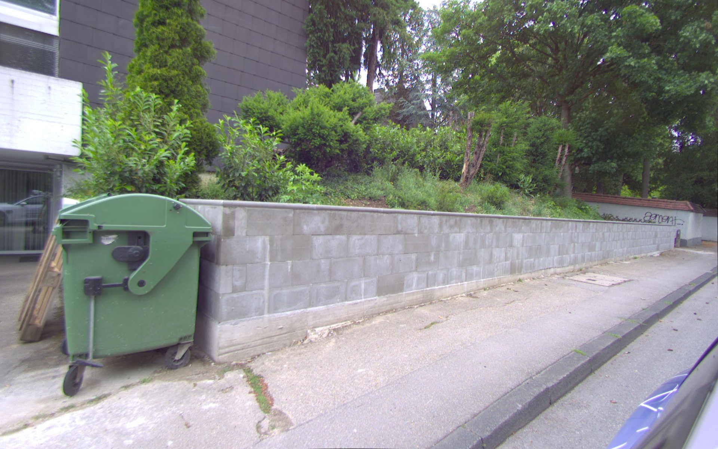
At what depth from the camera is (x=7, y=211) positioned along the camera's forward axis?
8.57 meters

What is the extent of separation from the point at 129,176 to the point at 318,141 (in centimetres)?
292

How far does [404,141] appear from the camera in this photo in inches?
410

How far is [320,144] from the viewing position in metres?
6.26

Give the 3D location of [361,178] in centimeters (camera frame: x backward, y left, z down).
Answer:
(-782, -14, -84)

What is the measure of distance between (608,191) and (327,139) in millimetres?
24916

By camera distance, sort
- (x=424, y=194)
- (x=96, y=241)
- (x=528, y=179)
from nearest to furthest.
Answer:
(x=96, y=241)
(x=424, y=194)
(x=528, y=179)

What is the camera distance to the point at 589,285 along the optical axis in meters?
7.02

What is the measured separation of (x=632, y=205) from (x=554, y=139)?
371 inches

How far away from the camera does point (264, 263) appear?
3.58m

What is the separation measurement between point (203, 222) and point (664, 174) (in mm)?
26192

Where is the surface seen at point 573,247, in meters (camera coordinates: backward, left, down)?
(-8.82, -5.21, 0.63)

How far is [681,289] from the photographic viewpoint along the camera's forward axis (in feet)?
23.9

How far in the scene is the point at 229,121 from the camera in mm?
5051

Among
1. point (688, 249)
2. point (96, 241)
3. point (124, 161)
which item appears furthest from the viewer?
point (688, 249)

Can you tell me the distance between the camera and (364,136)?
22.7ft

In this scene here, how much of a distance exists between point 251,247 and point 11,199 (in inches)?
341

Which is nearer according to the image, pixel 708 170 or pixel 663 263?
pixel 663 263

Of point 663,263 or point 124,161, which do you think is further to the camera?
point 663,263

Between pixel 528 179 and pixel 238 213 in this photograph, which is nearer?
pixel 238 213

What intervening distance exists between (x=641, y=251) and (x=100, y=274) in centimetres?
1563

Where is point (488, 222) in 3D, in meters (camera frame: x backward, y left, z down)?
(-6.26, -2.27, 0.03)

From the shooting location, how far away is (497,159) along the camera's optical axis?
12301 mm
